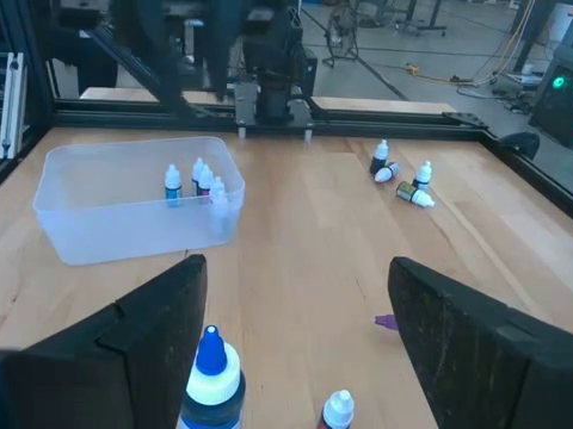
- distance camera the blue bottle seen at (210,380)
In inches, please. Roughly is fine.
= 7
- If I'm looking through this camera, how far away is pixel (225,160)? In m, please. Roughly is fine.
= 0.43
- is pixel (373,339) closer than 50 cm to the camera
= yes
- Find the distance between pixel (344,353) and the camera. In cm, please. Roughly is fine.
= 31
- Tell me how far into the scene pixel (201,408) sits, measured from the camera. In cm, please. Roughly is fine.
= 18
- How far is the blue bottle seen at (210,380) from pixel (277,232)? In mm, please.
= 256
